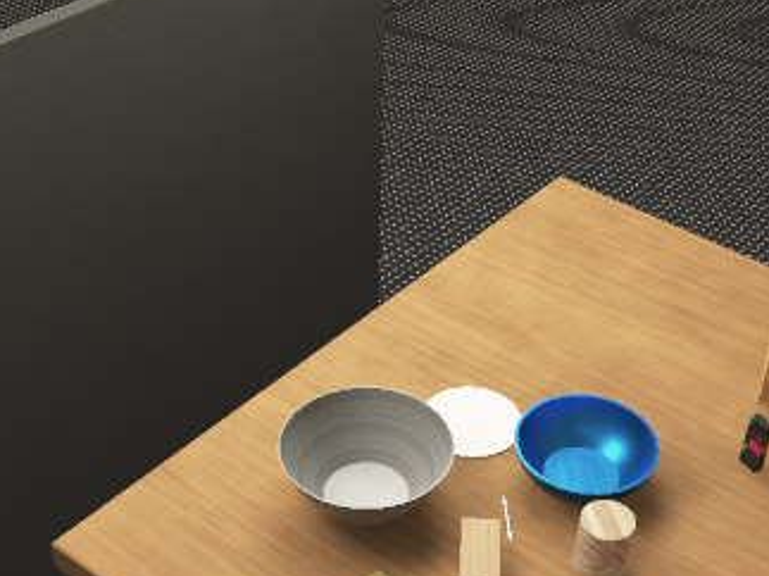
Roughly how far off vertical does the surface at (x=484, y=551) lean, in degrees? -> 90 degrees
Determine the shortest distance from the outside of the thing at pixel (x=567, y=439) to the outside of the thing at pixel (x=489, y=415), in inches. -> 0.8 inches
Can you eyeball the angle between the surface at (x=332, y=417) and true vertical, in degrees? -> 30 degrees
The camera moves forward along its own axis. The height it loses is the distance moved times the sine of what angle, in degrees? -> 37 degrees
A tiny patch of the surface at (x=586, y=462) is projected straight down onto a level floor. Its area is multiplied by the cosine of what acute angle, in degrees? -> 1 degree
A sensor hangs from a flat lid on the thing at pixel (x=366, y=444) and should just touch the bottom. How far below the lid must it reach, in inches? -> 2.1 inches
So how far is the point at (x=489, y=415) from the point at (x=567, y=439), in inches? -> 2.8 inches
